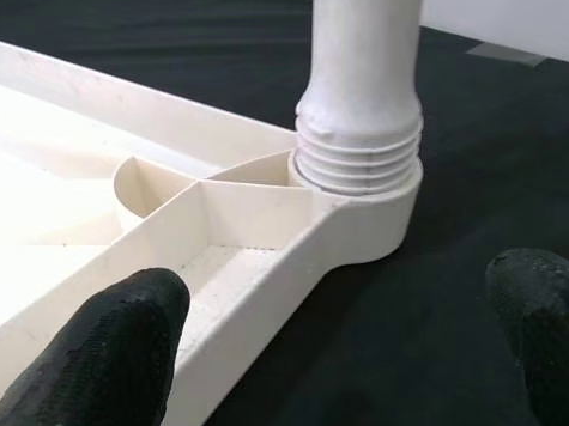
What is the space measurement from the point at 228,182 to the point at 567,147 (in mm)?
251

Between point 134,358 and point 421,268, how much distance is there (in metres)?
0.189

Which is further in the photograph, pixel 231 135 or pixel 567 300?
pixel 231 135

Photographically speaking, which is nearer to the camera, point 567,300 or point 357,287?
point 567,300

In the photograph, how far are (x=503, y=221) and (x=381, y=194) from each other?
96 mm

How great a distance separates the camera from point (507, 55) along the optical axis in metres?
0.458

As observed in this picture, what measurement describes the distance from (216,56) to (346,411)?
371 millimetres

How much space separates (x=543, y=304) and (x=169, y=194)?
199 millimetres

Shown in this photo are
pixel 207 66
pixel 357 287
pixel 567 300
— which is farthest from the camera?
pixel 207 66

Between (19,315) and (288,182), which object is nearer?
(19,315)

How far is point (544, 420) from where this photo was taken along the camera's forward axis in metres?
0.077

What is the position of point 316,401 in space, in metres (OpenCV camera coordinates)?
(0.013, 0.074, 0.187)

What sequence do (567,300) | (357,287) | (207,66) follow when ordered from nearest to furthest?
(567,300)
(357,287)
(207,66)

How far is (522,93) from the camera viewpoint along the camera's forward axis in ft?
1.307

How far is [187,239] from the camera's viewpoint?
232 mm

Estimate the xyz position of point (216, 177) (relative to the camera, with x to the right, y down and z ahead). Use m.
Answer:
(-0.033, -0.017, 0.238)

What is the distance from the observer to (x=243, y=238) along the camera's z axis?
0.793ft

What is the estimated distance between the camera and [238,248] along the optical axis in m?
0.245

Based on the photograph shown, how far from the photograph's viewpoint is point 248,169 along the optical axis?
0.801 ft

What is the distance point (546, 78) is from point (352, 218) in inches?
12.19

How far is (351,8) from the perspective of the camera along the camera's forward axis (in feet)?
0.583

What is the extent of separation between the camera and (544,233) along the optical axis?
25.9 centimetres

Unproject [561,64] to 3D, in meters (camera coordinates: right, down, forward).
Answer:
(0.259, -0.140, 0.444)
